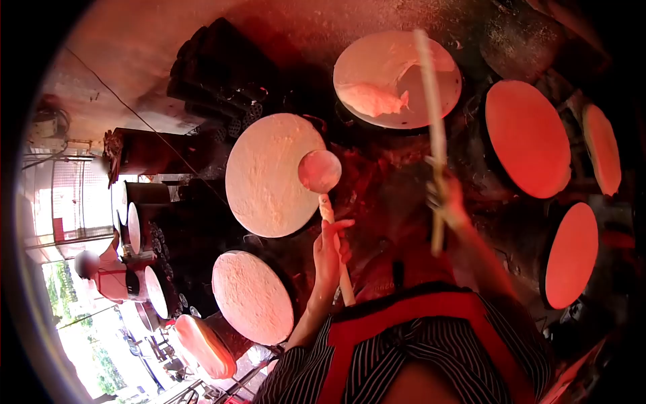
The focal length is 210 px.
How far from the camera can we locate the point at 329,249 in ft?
1.180

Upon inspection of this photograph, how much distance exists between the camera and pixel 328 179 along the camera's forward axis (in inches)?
18.56

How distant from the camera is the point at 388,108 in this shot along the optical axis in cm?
48.4

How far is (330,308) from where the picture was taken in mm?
366

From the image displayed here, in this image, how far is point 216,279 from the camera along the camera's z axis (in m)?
0.692

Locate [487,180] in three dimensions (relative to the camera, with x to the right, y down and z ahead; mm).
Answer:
(516, -90, 561)

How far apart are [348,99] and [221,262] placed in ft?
2.315

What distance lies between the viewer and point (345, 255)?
388 millimetres

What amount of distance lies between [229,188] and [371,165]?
0.703 m

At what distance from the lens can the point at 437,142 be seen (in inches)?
16.28

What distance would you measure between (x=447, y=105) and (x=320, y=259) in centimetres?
49.4

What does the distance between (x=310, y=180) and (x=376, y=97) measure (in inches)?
10.93

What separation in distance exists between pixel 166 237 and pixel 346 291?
1.424 m

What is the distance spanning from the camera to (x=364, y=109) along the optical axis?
19.87 inches

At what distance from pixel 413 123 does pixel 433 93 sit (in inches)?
4.10

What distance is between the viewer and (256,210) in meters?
0.602

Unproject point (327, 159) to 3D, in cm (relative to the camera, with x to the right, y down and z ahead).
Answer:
(-1.9, -10.7, 44.9)

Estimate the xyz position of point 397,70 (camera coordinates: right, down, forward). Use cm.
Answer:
(17.7, -38.9, 47.8)
